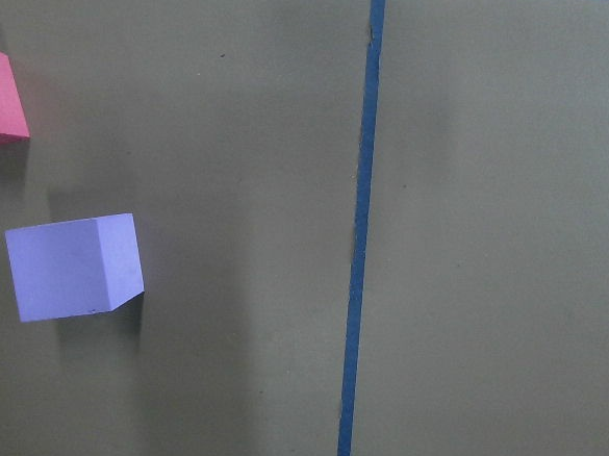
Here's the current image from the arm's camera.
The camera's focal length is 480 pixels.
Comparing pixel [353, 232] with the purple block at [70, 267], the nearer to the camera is the purple block at [70, 267].
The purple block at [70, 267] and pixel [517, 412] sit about 33.8 centimetres from each other.
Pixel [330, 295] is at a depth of 36.3 centimetres.
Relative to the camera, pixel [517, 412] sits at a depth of 37.0 centimetres.
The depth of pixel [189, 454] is 37.6 centimetres.
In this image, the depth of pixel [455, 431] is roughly 37.2 centimetres.
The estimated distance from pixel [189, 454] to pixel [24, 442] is 13.1 centimetres.
